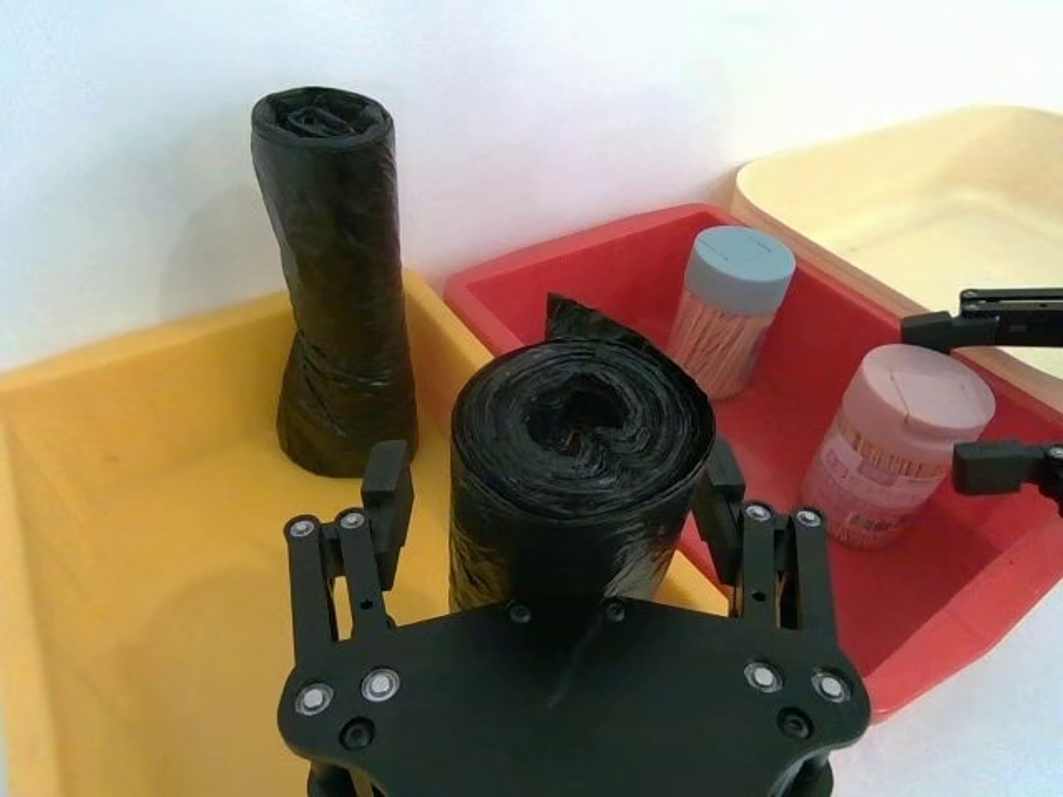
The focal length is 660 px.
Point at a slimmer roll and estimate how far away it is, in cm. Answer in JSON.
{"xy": [333, 283], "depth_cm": 23.6}
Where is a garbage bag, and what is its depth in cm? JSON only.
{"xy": [583, 415], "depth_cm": 13.8}
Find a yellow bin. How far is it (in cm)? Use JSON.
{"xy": [98, 548], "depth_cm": 26.2}
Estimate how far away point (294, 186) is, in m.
0.215
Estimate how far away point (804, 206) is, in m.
0.482
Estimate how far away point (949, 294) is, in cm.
47.6
